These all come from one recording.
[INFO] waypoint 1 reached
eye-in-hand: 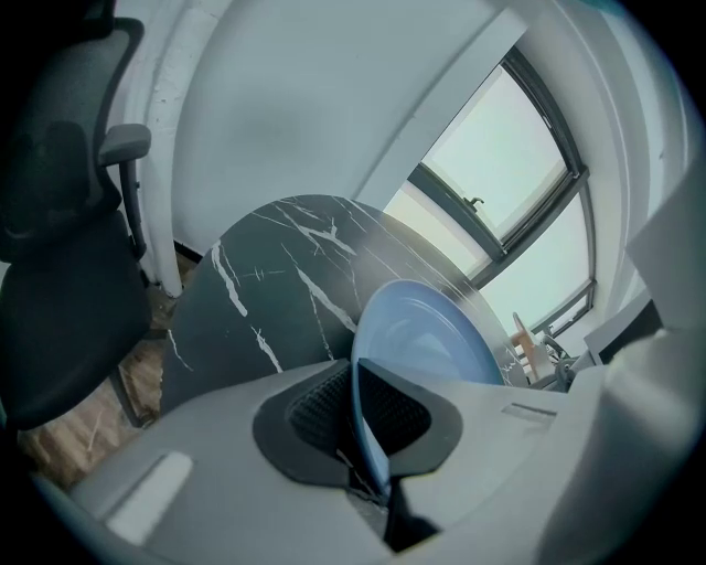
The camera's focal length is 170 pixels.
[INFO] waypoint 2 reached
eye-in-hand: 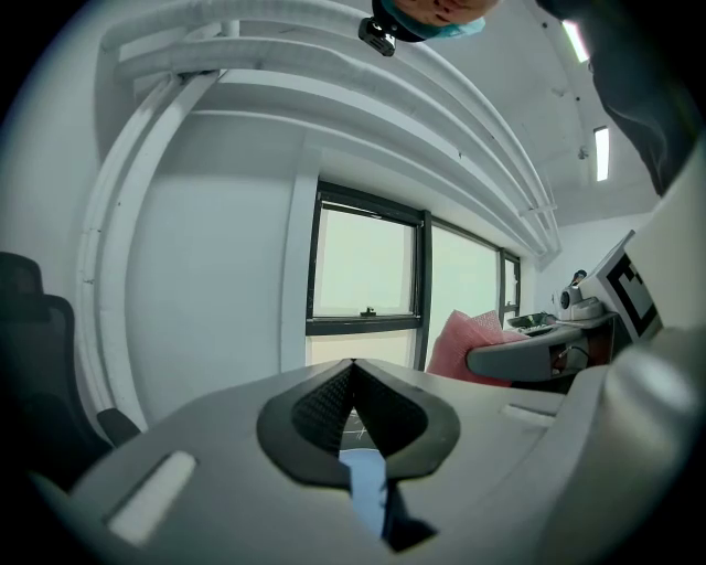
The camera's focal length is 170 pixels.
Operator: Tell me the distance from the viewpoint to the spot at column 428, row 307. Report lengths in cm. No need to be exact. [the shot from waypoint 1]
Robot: 19
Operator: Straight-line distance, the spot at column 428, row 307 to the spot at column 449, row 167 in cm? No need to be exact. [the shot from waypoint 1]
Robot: 84
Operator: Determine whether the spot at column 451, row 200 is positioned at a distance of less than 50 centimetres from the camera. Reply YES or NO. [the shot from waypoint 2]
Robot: NO
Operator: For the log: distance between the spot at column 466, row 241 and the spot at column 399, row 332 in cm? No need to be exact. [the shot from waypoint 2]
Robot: 126
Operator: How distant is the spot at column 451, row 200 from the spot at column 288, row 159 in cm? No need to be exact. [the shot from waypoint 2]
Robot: 106
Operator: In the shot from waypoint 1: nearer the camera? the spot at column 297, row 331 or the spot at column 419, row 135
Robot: spot at column 297, row 331
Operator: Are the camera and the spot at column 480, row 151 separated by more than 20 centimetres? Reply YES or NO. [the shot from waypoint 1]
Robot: YES
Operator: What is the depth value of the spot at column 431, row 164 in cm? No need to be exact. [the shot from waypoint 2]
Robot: 93
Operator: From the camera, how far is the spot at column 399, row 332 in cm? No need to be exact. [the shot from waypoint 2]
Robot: 119
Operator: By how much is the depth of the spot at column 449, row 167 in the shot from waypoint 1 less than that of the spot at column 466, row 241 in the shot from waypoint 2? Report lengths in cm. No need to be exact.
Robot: 92
